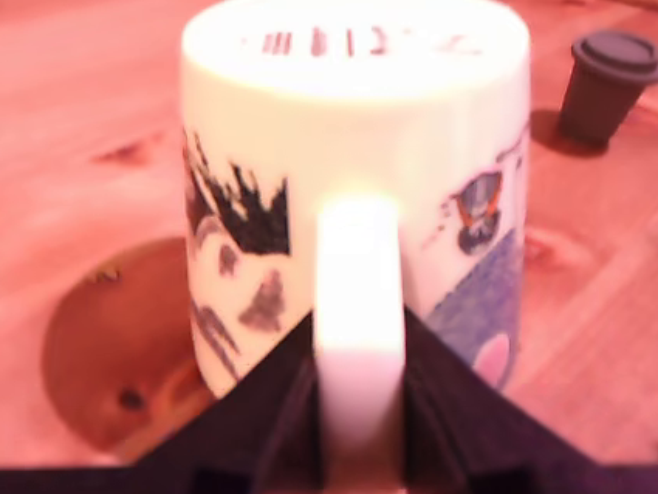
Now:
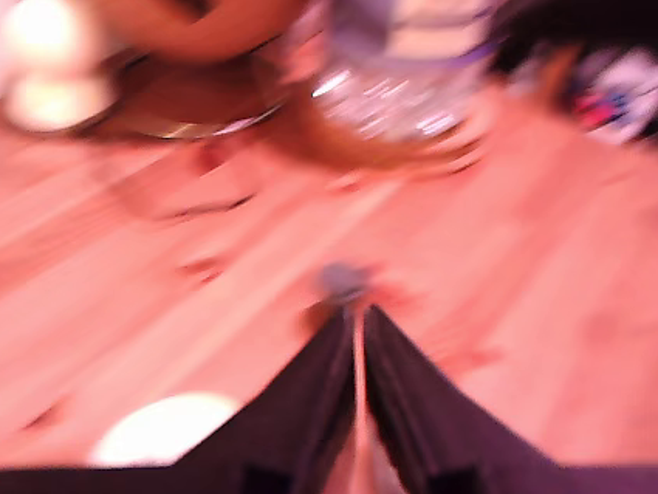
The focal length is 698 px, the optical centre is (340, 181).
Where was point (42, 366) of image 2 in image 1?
[123, 94]
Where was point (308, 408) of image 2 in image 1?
on the gripper
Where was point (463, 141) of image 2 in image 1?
out of view
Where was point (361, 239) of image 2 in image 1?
hidden
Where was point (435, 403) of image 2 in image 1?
on the gripper
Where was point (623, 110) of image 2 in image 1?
out of view
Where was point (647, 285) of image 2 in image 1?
out of view
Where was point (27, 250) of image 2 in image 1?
out of view
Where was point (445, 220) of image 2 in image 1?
out of view
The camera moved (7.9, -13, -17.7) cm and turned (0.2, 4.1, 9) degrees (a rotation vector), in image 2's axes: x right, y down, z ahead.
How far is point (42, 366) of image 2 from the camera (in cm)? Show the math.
Same point in image 1: (123, 94)
Lens distortion: small
With the camera's turn undone = (123, 94) rotated by (-0.2, -4.1, -9) degrees = (56, 134)
Shift in y = 134 - 366 = -232 px
Pixels from centre = 134 - 181 = -47 px
Depth = (focal length * move down - pixels from centre * move ahead) / shift = (698 * (-13) - (-47) * (-17.7)) / (-232) = (-9074 - 831.9) / (-232) = -9905.9 / (-232) = 42.7 cm
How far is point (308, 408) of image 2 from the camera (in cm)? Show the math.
Same point in image 1: it moves with the camera, so can't triangulate
Estimated depth: about 9.3 cm
